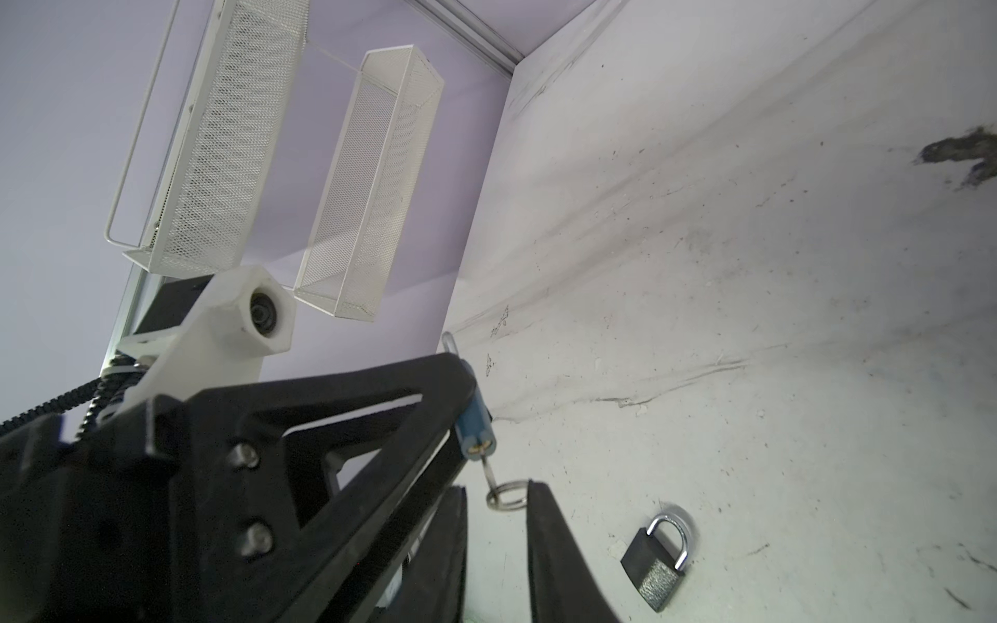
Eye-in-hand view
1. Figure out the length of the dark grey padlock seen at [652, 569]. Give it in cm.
Roughly 5.1 centimetres.
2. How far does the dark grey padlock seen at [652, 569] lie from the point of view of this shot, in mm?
It's about 219 millimetres away.
